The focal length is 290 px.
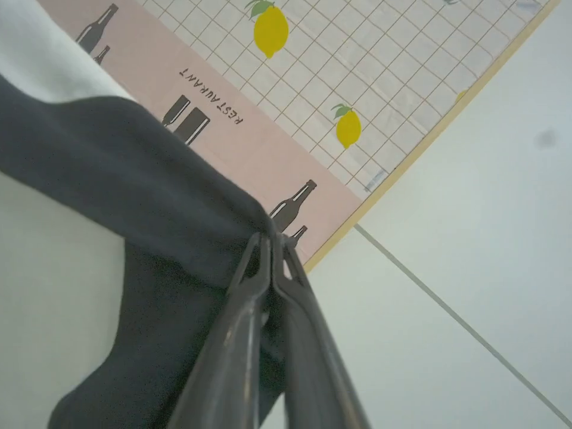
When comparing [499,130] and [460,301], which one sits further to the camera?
[460,301]

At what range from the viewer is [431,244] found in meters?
0.800

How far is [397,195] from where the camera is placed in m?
0.785

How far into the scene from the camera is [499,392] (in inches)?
32.34

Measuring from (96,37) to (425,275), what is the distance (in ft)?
3.253

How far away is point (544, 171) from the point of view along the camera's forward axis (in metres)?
0.651

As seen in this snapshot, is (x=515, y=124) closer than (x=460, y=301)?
Yes

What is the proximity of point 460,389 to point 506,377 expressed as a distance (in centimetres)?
12.3

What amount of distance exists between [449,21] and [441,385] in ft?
2.835

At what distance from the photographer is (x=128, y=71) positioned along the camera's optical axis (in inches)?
22.03

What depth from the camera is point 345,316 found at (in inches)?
32.66

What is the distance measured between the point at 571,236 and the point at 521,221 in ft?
0.438

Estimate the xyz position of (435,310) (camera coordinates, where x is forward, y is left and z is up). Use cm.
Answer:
(82.3, -39.7, -25.6)

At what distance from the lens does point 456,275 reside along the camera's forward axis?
2.623 ft

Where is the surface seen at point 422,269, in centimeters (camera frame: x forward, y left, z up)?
(81.1, -35.8, -14.5)

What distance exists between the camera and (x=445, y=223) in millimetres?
794

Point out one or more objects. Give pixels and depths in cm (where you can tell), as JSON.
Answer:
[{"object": "pale wall", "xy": [504, 238], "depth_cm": 78.2}, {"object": "garment", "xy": [89, 161]}]
